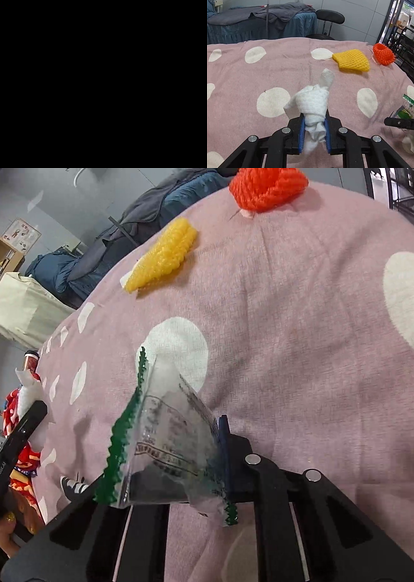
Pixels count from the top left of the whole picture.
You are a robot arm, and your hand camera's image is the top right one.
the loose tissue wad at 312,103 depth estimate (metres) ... 0.105
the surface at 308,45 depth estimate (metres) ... 0.335
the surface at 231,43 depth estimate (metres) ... 0.897
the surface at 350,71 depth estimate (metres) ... 0.264
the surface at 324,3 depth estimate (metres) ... 1.014
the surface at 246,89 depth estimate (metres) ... 0.214
